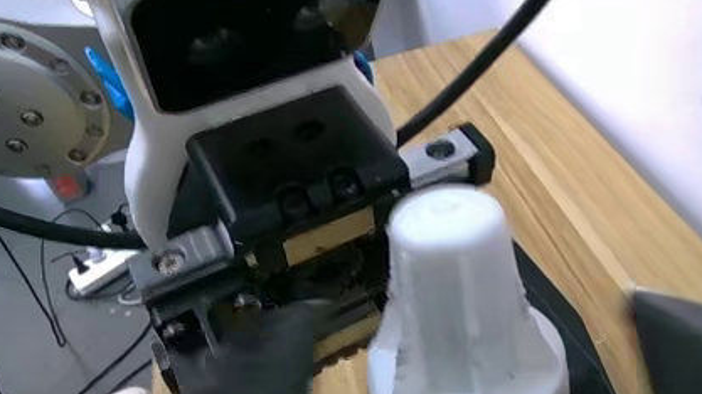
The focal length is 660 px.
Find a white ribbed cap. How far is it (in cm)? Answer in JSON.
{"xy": [467, 364], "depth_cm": 8.4}
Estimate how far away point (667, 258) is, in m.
0.348
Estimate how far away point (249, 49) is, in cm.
10.7
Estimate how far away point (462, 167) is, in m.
0.140
